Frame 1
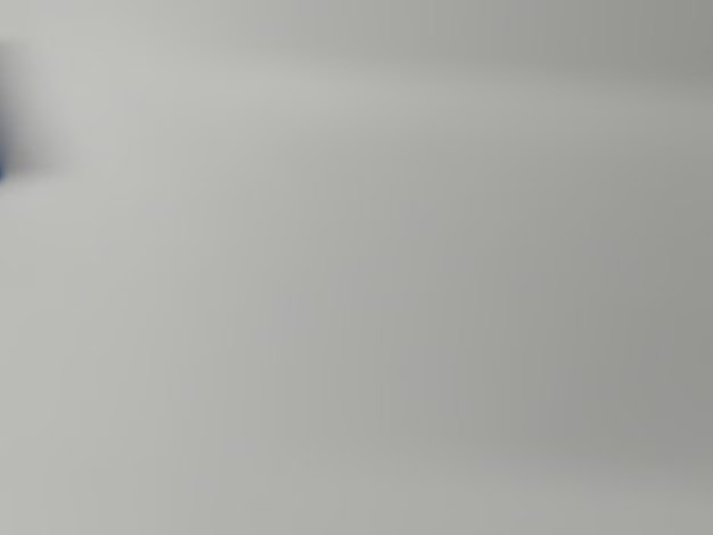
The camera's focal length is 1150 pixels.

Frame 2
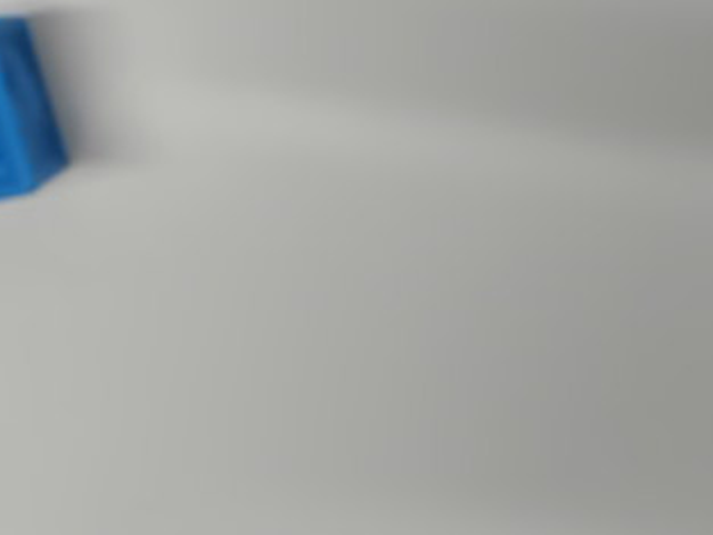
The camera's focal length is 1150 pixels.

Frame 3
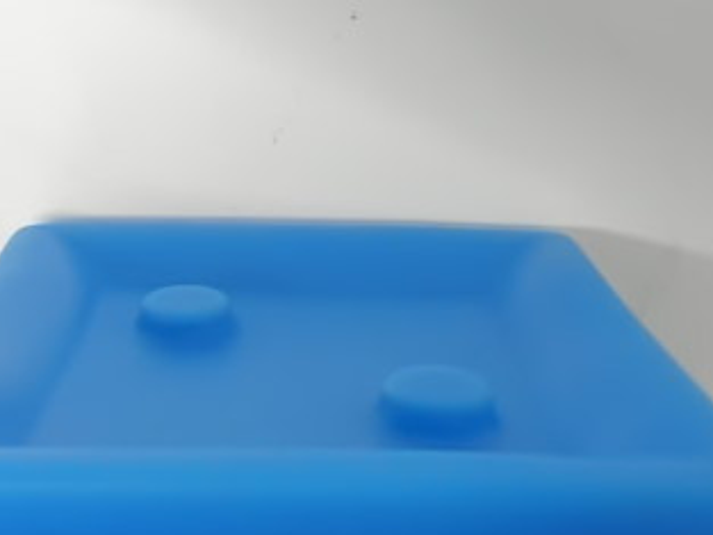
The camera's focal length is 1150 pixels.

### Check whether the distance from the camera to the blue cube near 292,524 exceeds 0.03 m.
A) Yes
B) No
A

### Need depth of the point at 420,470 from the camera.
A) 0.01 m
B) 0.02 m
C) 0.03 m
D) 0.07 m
D

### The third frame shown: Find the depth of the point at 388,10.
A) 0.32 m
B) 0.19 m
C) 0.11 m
C

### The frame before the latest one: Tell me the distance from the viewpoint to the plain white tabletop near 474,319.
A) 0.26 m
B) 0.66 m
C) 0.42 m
C

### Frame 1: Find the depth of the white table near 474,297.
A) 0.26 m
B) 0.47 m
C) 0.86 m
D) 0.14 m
B

